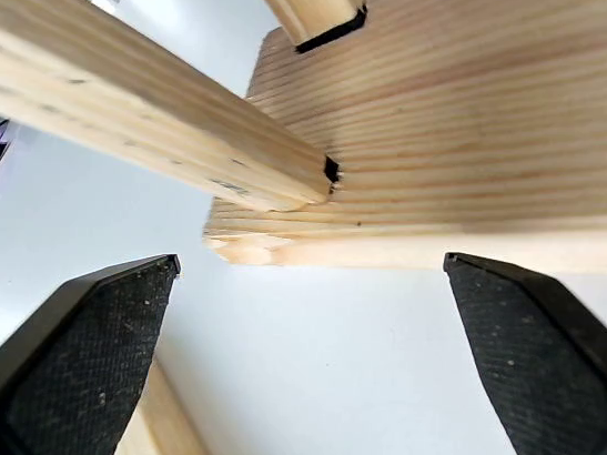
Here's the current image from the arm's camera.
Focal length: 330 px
> Please compare the surface at 394,144 and the surface at 533,122 and say which is nearer to the camera.
(1) the surface at 533,122
(2) the surface at 394,144
1
> Order the surface at 559,29 and the surface at 252,87 by distance to the camera: which is closest?
(1) the surface at 559,29
(2) the surface at 252,87
1
> How far is the surface at 249,199 from me, looking through this camera?
(1) 100.2 cm
(2) 50.8 cm
(3) 13.1 cm
(4) 25.8 cm
3
